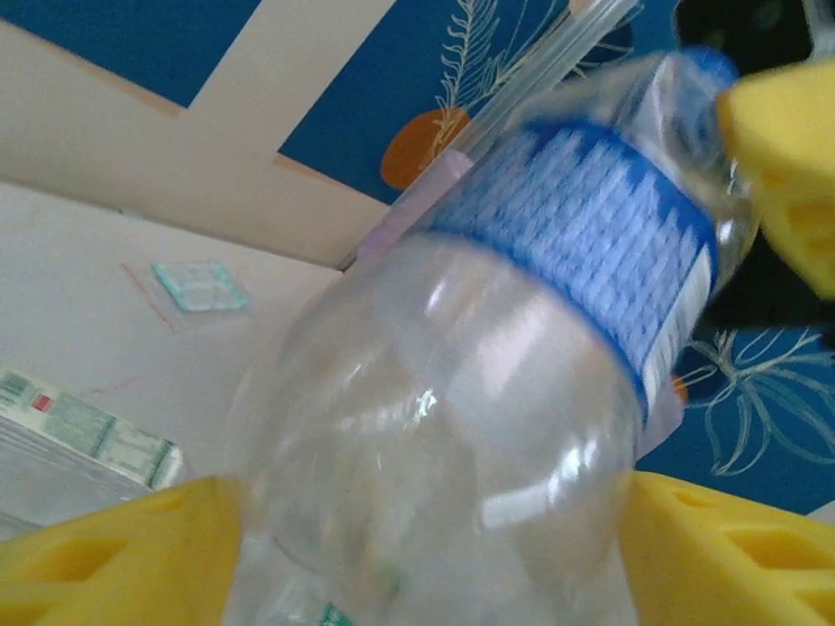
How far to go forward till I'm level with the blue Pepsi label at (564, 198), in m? Around 0.04 m.
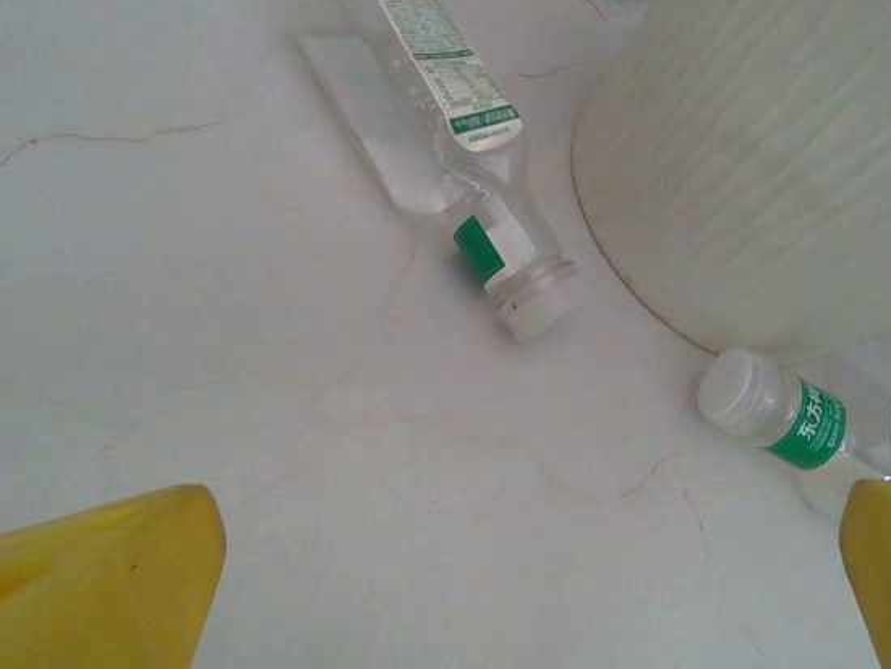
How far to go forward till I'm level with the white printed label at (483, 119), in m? Around 0.22 m.
